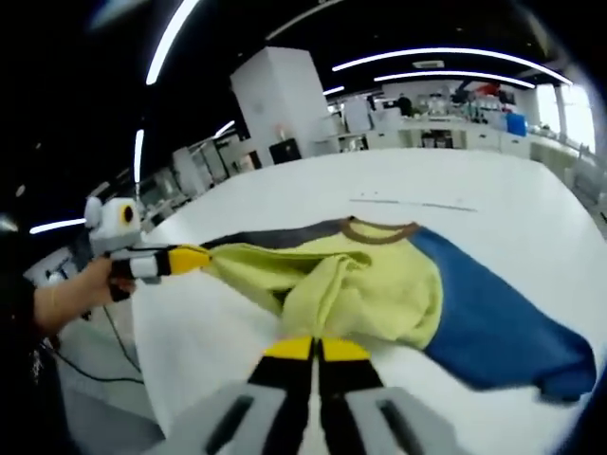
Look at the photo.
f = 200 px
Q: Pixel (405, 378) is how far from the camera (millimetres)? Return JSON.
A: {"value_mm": 135}
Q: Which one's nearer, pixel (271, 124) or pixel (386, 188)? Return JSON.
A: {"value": "pixel (386, 188)"}
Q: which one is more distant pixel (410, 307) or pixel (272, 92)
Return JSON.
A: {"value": "pixel (272, 92)"}
